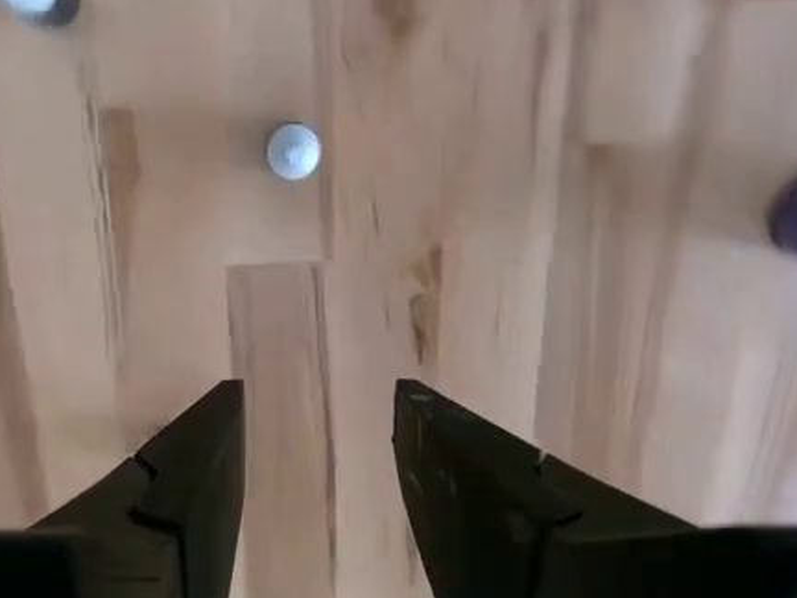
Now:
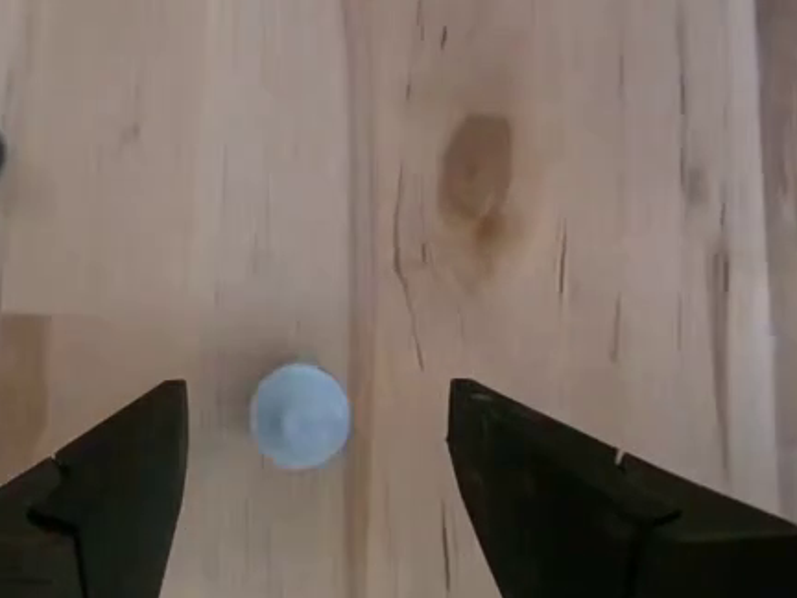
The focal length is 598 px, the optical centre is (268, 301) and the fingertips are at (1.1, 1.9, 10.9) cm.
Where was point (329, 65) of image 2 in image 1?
out of view
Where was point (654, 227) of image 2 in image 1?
[504, 11]
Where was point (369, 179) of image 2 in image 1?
out of view
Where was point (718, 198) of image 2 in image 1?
out of view
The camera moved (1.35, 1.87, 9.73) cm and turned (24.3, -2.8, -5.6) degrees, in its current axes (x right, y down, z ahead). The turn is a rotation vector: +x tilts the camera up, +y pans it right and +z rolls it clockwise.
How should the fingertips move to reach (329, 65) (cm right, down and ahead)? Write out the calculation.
In image 1: out of view, so can't triangulate
Estimated depth ≈ 14.4 cm
Right of the camera = (x − centre x) × depth ÷ focal length = (329 − 268) × 14.4 ÷ 598 = 1.5 cm
Down from the camera = (y − centre y) × depth ÷ focal length = (65 − 301) × 14.4 ÷ 598 = -5.7 cm
From the fingertips = (right, down, depth) − fingertips = (1.5, -5.7, 14.4) − (1.1, 1.9, 10.9) = (0.4, -7.6, 3.5) cm
Between the fingers? no
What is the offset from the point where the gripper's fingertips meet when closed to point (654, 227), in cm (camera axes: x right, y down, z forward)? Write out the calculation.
In image 1: (504, 11)
Lens distortion: small
Corrected for the turn = (504, 11) rotated by (-24.3, 2.8, 5.6) degrees = (528, 305)
Disparity in x = 528 − 654 = -126 px
Pixels from centre = 528 − 268 = 260 px
Depth = (focal length × move right − pixels from centre × move ahead) ÷ disparity = (598 × 1.35 − 260 × 9.73) ÷ (-126) = (807.3 − 2529.8) ÷ (-126) = -1722.5 ÷ (-126) = 13.7 cm
Right of the camera = (x − centre x) × depth ÷ focal length = (654 − 268) × 13.7 ÷ 598 = 8.8 cm
Down from the camera = (y − centre y) × depth ÷ focal length = (227 − 301) × 13.7 ÷ 598 = -1.7 cm
From the fingertips = (right, down, depth) − fingertips = (8.8, -1.7, 13.7) − (1.1, 1.9, 10.9) = (7.7, -3.6, 2.8) cm
Between the fingers? no
